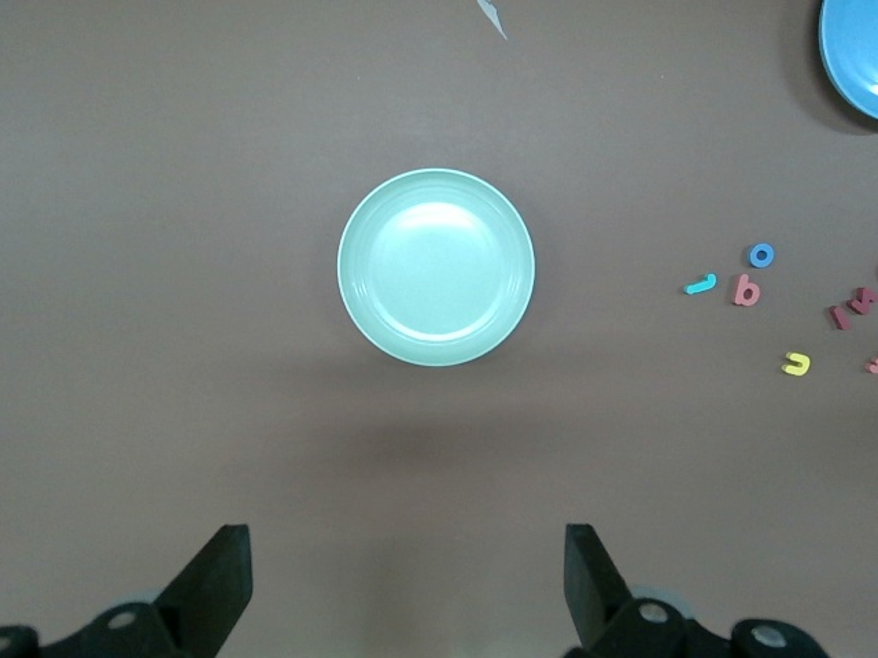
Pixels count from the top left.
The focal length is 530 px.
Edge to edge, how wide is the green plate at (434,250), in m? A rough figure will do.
That'd be about 0.20 m.
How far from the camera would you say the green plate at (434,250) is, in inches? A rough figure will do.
Roughly 22 in from the viewpoint.
